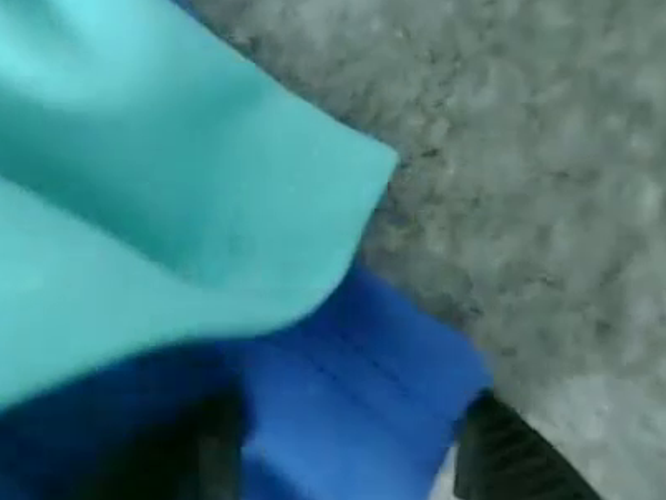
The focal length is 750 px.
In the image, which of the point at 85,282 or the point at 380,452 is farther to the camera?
the point at 380,452

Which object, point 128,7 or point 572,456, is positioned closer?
point 128,7

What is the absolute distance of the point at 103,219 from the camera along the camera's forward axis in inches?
3.62

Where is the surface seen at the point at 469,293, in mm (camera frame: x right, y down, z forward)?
(21, 7, 119)

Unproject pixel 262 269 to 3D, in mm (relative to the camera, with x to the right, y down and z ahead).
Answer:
(-9, 2, 95)

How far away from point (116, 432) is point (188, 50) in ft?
0.185

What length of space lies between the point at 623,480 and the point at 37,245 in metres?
0.103

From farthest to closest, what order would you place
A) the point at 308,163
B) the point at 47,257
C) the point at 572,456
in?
the point at 572,456 → the point at 308,163 → the point at 47,257

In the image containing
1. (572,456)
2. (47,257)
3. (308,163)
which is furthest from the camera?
(572,456)

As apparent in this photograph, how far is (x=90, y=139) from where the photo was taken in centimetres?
9.1

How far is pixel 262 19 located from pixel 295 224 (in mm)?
31

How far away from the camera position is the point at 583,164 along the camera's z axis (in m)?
0.114

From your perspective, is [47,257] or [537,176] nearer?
[47,257]

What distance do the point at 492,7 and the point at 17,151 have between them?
2.65 inches

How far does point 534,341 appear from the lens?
0.121 metres

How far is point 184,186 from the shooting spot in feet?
0.314

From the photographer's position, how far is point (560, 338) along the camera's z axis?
0.121 meters

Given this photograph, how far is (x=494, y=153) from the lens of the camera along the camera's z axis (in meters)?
0.114

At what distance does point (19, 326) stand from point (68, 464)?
1.71 inches

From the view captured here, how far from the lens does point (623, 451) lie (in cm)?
12.6

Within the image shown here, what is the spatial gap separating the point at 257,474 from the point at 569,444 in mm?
53

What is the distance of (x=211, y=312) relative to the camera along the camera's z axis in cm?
8.3

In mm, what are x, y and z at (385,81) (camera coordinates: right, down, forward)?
(7, -24, 111)
